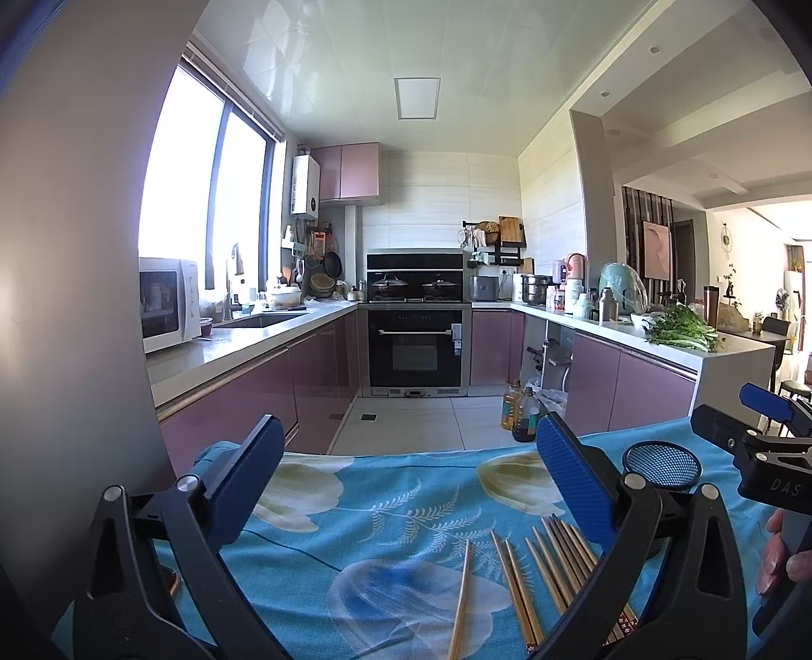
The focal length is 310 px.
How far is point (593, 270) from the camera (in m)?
1.75
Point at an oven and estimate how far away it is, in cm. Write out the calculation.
Position in the image: (415, 349)
Edge pixels: (360, 349), (470, 349)
Size in the image = 470 - 360 = 110 px
Actual size: about 90.4 cm
Distance from the camera = focal length * actual size / size in the image = 310 * 90.4 / 110 = 254.8 cm
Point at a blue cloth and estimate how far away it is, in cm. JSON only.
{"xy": [348, 553], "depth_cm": 23.9}
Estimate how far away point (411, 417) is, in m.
2.26
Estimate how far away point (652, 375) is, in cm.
78.3
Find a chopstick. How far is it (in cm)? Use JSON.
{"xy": [469, 549], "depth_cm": 24.6}
